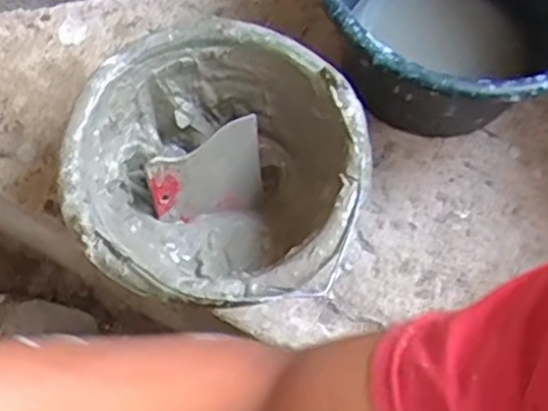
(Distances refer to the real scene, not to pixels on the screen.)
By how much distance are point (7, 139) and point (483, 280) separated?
20.67 inches

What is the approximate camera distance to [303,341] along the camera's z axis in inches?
27.26

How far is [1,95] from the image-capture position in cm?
76.9

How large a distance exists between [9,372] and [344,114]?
14.17 inches

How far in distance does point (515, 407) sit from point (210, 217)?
1.424ft

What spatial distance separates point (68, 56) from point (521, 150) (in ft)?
1.719

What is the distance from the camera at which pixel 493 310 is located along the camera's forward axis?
0.318 m

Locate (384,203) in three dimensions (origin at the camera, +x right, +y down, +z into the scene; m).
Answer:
(0.118, -0.002, 0.743)

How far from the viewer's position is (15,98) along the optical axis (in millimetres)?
769

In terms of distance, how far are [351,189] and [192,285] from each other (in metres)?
0.148

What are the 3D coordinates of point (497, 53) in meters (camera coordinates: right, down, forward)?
(0.304, -0.207, 0.942)

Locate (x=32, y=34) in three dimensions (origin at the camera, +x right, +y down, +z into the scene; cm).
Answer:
(-28.4, -20.1, 81.1)

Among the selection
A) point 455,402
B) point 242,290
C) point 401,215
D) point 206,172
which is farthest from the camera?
point 401,215

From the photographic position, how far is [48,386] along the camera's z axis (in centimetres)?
33.0

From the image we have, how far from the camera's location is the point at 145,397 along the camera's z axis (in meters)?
0.351

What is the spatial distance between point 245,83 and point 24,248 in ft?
1.412

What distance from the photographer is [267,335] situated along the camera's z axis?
2.271 feet

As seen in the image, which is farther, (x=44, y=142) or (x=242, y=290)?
(x=44, y=142)

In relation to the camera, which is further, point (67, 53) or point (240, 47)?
point (67, 53)

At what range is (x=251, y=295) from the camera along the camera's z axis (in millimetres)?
533

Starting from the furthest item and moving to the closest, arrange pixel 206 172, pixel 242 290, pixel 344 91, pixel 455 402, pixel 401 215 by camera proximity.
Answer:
pixel 401 215, pixel 206 172, pixel 344 91, pixel 242 290, pixel 455 402

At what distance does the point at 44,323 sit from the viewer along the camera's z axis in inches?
35.20
